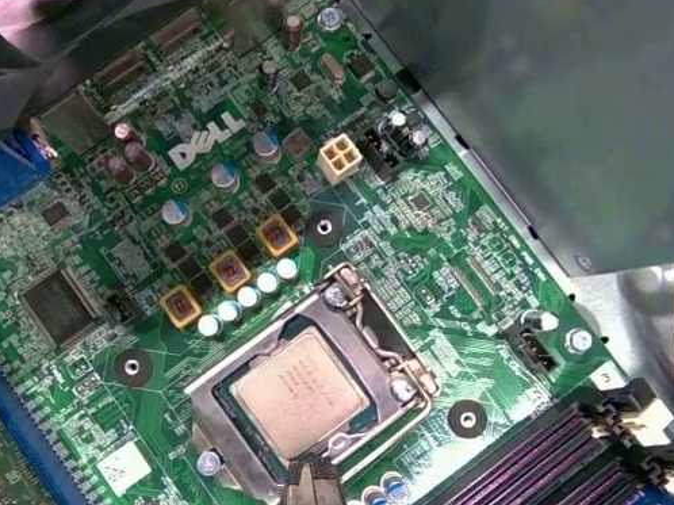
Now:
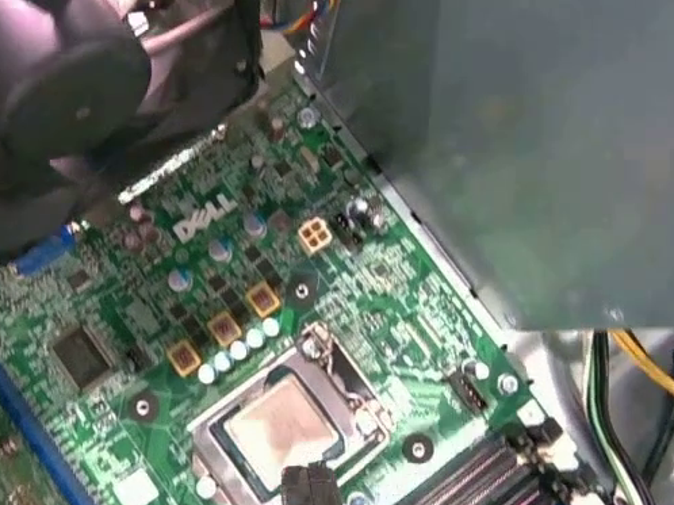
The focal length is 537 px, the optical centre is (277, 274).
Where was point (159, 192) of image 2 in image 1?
[151, 111]
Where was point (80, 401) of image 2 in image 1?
[57, 359]
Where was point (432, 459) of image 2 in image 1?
[485, 432]
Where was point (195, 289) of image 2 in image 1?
[195, 225]
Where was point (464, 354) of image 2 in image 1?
[525, 303]
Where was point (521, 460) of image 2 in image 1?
[598, 434]
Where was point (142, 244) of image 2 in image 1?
[130, 169]
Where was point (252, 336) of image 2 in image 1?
[264, 281]
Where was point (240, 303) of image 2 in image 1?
[249, 242]
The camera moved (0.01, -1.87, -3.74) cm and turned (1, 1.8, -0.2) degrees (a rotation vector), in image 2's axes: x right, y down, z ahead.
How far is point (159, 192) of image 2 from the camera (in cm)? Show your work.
In image 1: (151, 111)
Lens distortion: small
Corrected for the turn = (151, 111) rotated by (-1, -1.8, 0.2) degrees = (134, 119)
Disparity in y = 119 - 192 = -73 px
Pixels from centre = 119 - 274 = -155 px
Depth = (focal length · move down - pixels from centre · move ahead) / disparity = (537 · (-1.87) - (-155) · (-3.74)) / (-73) = (-1004.19 - 579.7) / (-73) = -1583.89 / (-73) = 21.7 cm
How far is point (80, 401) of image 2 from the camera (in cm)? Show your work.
In image 1: (57, 359)
Lens distortion: small
Corrected for the turn = (57, 359) rotated by (-1, -1.8, 0.2) degrees = (36, 369)
Disparity in x = 36 - 80 = -44 px
Pixels from centre = 36 - 277 = -241 px
Depth = (focal length · move right - pixels from centre · move ahead) / disparity = (537 · 0.01 - (-241) · (-3.74)) / (-44) = (5.37 - 901.34) / (-44) = -895.97 / (-44) = 20.4 cm
